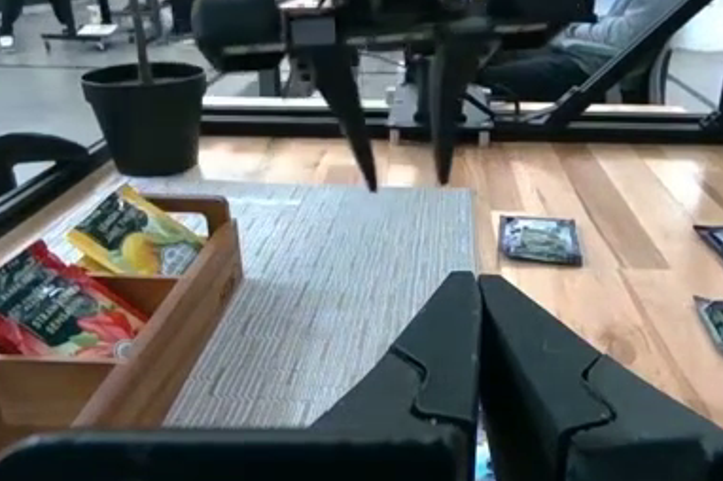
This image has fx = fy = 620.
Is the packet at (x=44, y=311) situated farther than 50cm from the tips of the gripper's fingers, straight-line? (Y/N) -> N
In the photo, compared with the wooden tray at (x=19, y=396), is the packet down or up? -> up
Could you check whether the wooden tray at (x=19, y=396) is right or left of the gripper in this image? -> left
